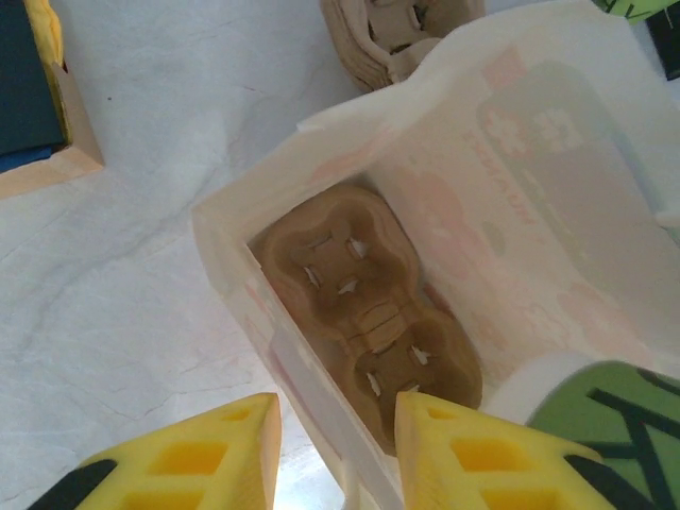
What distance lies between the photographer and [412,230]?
0.311 metres

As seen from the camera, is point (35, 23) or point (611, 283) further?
point (35, 23)

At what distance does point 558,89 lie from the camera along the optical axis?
0.124 metres

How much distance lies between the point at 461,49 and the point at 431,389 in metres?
0.307

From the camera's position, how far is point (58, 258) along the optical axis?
31.9 cm

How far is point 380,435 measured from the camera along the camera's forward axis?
325mm

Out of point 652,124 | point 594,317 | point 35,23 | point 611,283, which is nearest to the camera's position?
point 652,124

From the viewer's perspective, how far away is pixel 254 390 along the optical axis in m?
0.343

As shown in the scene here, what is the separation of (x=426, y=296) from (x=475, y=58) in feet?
0.756

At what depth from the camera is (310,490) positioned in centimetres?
34.8

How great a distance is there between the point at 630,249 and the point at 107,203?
339mm

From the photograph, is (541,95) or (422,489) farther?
(541,95)

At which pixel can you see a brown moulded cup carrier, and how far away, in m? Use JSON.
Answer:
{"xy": [367, 319], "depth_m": 0.319}

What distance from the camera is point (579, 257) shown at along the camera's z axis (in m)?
0.168

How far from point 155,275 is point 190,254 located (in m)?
0.032

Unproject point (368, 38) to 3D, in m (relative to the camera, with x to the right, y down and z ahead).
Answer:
(0.023, -0.149, 0.284)

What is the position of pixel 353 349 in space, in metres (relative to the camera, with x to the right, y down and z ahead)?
(0.015, 0.072, 0.323)

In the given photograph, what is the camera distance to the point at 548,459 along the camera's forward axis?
0.203ft
